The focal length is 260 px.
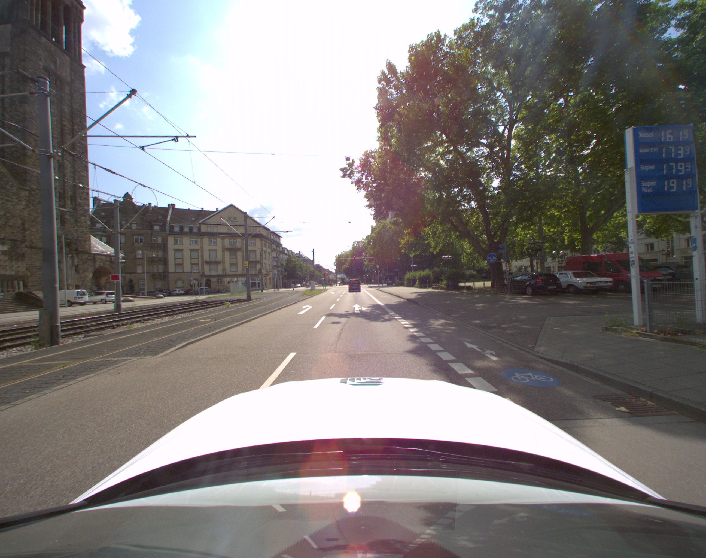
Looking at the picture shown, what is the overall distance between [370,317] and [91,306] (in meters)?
35.4

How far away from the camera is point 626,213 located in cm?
570

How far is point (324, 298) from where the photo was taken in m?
23.9

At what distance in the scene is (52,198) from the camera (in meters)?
7.56

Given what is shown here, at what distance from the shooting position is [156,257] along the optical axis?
216 ft

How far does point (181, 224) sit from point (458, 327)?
80.7m

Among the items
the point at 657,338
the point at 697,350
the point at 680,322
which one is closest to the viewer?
the point at 697,350

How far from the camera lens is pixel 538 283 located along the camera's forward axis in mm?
15674

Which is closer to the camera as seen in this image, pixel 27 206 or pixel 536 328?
pixel 536 328

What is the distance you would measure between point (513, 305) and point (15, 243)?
42741 mm

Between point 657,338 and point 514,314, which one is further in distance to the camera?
point 514,314

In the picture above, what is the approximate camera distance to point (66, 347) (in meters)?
6.70

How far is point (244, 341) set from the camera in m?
6.77

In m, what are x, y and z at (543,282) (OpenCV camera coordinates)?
(10.89, 0.27, 15.50)

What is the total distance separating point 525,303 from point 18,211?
48.6 meters

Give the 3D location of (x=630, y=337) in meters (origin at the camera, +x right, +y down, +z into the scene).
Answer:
(5.30, 1.16, 5.14)

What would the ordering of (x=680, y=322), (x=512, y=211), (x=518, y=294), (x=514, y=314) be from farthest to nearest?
(x=512, y=211) > (x=518, y=294) > (x=514, y=314) > (x=680, y=322)

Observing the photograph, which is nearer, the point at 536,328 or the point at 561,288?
the point at 536,328

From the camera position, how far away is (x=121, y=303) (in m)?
34.5

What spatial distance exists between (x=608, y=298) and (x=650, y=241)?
213 ft

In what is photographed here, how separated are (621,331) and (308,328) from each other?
7.66m

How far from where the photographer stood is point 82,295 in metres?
30.1

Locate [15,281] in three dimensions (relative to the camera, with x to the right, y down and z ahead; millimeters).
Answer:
(-33246, 333, 25627)
